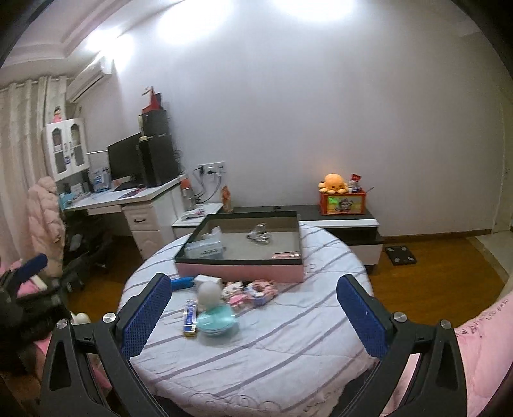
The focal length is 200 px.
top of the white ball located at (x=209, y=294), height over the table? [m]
0.058 meters
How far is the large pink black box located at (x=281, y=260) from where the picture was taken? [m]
0.367 meters
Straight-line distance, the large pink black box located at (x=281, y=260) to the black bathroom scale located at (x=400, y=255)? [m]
1.561 meters
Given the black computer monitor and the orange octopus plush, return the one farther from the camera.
the black computer monitor
